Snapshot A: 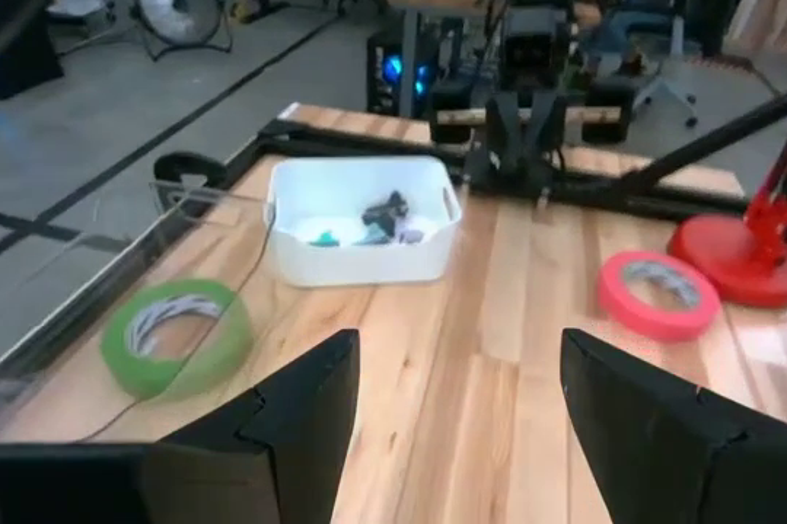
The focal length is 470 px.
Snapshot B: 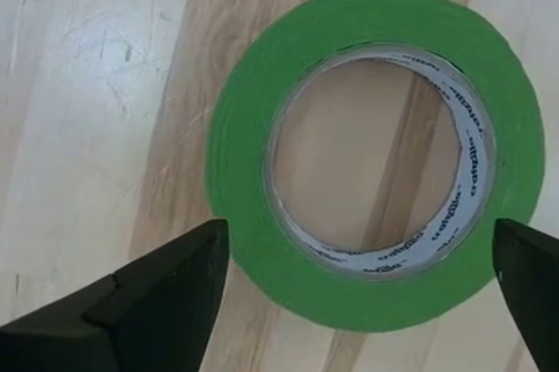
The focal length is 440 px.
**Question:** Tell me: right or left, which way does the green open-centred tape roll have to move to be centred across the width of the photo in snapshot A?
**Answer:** right

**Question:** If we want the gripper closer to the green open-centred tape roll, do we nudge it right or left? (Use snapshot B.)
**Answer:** right

